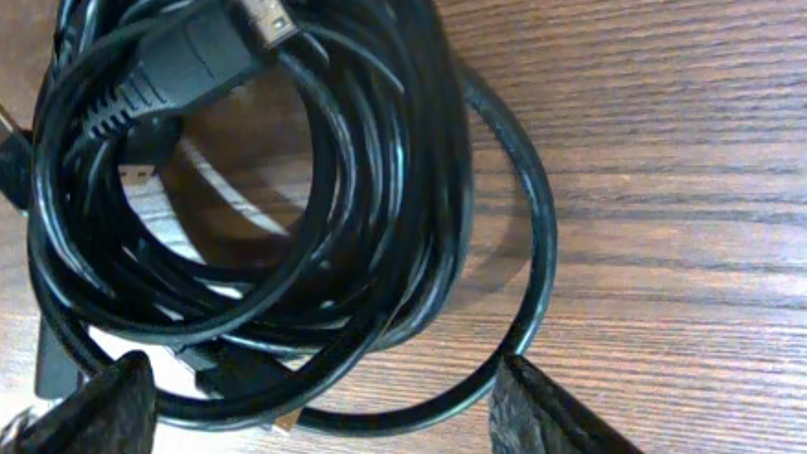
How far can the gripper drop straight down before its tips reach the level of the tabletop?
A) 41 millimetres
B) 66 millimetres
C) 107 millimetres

B

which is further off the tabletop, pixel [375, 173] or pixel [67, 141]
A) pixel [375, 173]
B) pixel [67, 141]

B

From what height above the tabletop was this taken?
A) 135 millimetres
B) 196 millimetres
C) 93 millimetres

A

